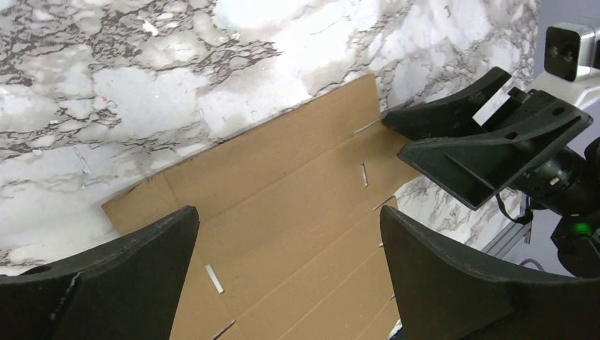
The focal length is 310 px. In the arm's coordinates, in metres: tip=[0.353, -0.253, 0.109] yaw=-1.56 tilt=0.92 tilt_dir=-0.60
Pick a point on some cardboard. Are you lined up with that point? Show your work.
Cardboard: pixel (281, 194)
Where the gripper would land if lowered vertically: (213, 183)
Error right in the picture ~ 0.059 m
Error up in the picture ~ -0.017 m
Picture right, in the arm's axes = (cos(yaw), sin(yaw)) = (cos(-1.56), sin(-1.56)) = (0.011, -1.000)
Picture up, in the arm's axes = (-sin(yaw), cos(yaw)) = (1.000, 0.011)
Move = error right * picture right + error up * picture up = 0.059 * (0.011, -1.000) + (-0.017) * (1.000, 0.011) = (-0.016, -0.059) m
Target = tip + move = (0.353, -0.253) + (-0.016, -0.059) = (0.337, -0.312) m
Length of the move = sqrt((-0.016)**2 + (-0.059)**2) = 0.061 m
Lined up (within 0.02 m)? 0.061 >= 0.02, so no
